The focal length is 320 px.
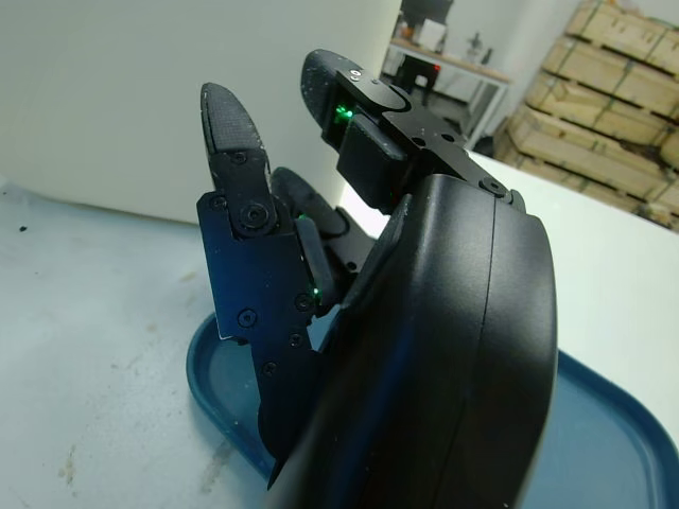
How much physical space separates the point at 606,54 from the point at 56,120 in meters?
3.528

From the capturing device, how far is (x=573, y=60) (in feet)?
8.285

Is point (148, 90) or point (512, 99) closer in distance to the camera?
point (148, 90)

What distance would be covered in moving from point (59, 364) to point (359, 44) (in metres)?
0.204

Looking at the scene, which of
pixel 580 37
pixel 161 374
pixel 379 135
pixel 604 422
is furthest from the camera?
pixel 580 37

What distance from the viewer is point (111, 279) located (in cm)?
17.7

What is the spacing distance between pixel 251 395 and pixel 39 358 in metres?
0.094

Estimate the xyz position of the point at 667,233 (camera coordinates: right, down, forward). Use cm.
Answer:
(55.0, -2.5, 50.0)

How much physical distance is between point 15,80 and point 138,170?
0.069 meters

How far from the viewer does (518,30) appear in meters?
2.937

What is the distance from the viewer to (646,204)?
229.8cm

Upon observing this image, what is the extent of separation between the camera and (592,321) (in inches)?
10.34

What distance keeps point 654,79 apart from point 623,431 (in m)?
3.392

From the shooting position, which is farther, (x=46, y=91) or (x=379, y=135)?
(x=46, y=91)

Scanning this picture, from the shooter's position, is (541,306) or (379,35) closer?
(541,306)

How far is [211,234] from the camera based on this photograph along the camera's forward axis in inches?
3.13

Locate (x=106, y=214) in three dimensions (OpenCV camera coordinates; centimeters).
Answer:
(-14.8, -2.3, 21.2)

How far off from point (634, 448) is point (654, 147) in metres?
3.308

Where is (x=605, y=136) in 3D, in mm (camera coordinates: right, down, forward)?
(2198, -895, 2485)

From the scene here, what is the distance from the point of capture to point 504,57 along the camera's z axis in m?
3.082

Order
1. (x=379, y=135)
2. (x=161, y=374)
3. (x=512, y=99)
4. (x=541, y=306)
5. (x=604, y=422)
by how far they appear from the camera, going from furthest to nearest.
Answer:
(x=512, y=99) > (x=604, y=422) > (x=161, y=374) > (x=379, y=135) > (x=541, y=306)

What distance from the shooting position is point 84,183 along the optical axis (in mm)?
195

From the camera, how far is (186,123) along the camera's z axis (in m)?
0.176
